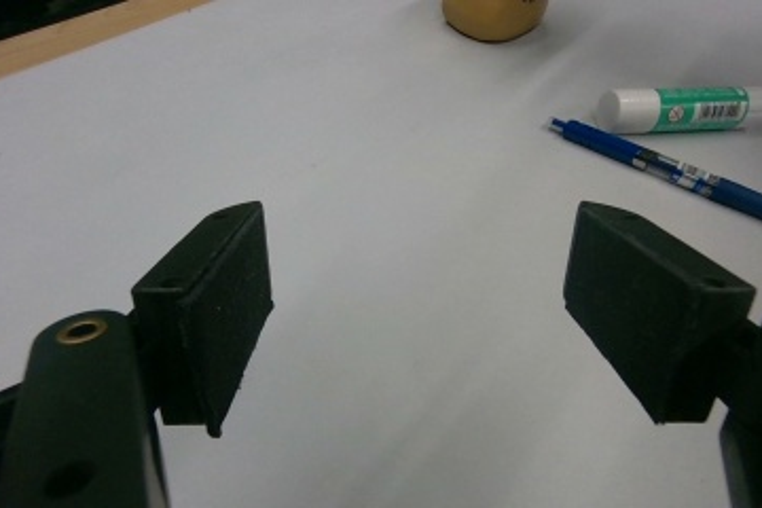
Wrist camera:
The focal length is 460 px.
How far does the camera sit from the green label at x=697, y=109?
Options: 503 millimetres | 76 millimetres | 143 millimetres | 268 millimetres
268 millimetres
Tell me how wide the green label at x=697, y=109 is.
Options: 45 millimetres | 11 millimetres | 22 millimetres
22 millimetres
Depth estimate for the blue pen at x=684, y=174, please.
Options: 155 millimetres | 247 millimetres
247 millimetres
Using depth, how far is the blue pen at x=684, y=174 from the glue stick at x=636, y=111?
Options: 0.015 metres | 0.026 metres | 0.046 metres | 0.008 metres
0.046 metres
